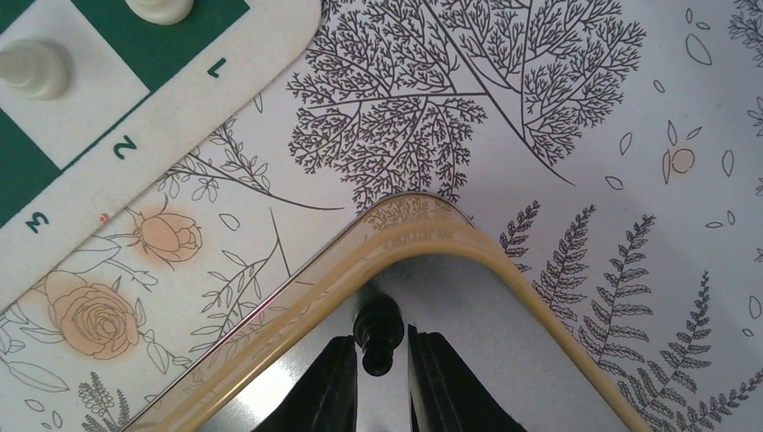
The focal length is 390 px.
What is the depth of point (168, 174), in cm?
11.7
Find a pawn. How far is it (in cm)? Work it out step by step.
Location: (32, 69)
Endpoints: (34, 41), (34, 99)
Span in pixels = 99 − 41 = 58 px
Real span ≈ 1.5 cm
Depth = focal length × real span ÷ span in pixels = 390 × 1.5 ÷ 58 = 10.1 cm
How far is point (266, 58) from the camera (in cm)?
11.0
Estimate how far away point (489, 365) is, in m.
0.126
